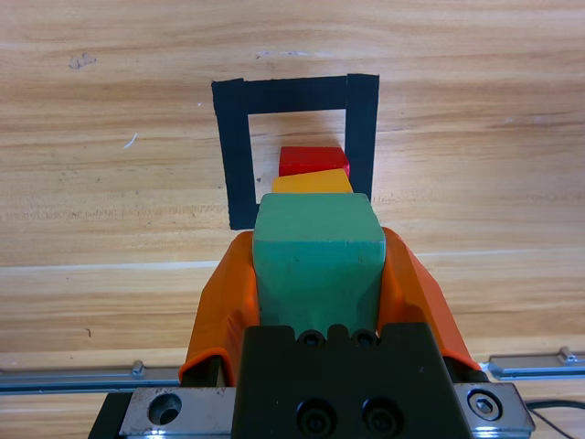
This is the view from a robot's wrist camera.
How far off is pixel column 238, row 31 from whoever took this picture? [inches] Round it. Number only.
8
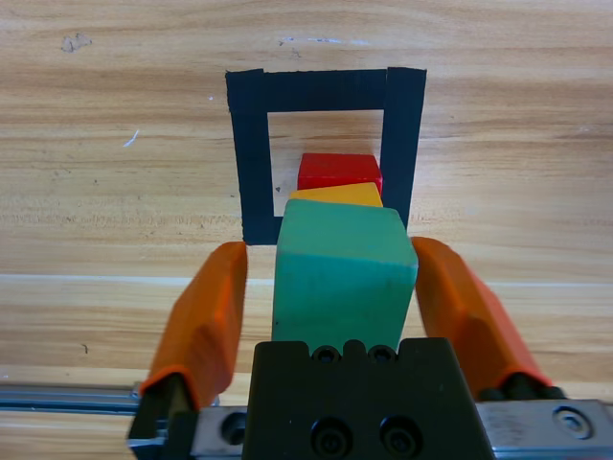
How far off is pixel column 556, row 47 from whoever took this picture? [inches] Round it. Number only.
7
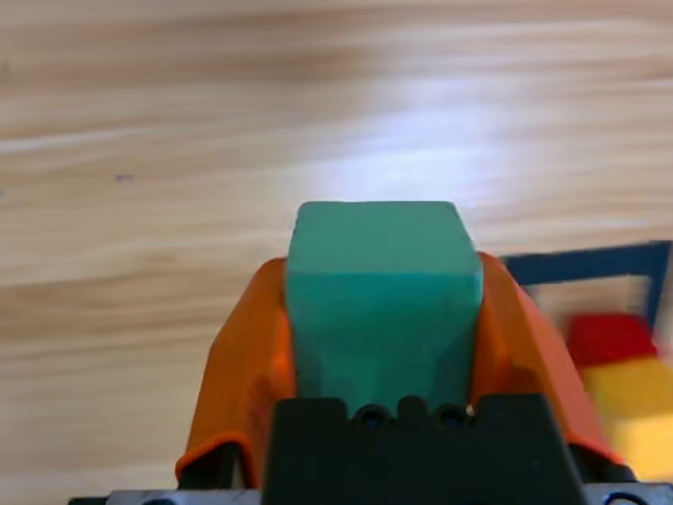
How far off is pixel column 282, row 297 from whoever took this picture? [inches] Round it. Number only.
5
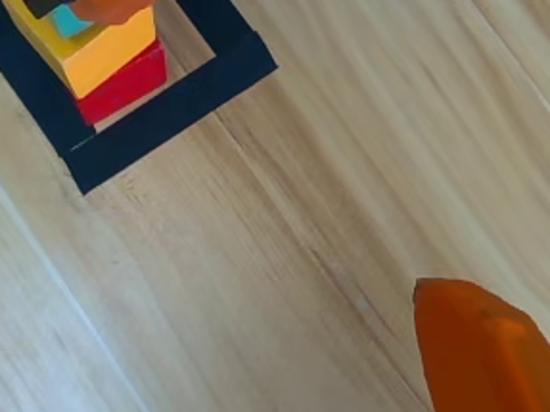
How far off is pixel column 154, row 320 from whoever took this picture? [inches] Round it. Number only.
12
